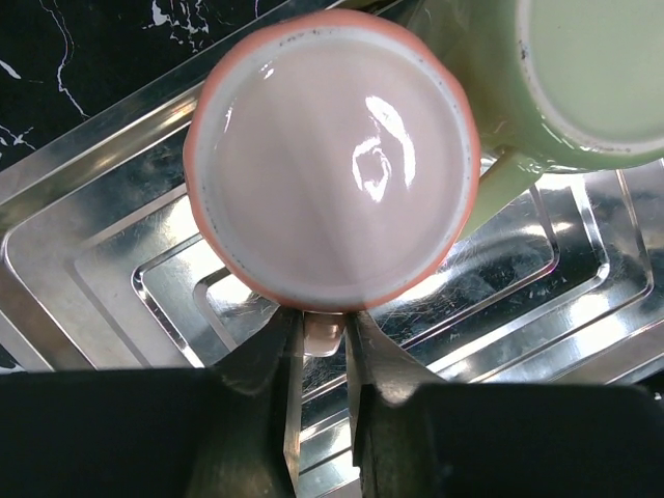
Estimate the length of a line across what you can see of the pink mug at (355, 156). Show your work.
Physical span ≈ 7.5 cm
Endpoints: (190, 198), (474, 127)
Span in the image = √((474 - 190)² + (198 - 127)²) = 293 px
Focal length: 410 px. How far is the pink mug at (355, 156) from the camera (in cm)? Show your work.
Distance = focal length · physical span / span in the image = 410 · 7.5 / 293 = 10.5 cm
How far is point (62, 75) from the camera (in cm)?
17.1
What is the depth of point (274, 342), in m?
0.096
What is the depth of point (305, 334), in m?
0.128
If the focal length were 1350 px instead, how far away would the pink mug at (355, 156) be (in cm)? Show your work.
Distance = focal length · physical span / span in the image = 1350 · 7.5 / 293 = 34.6 cm
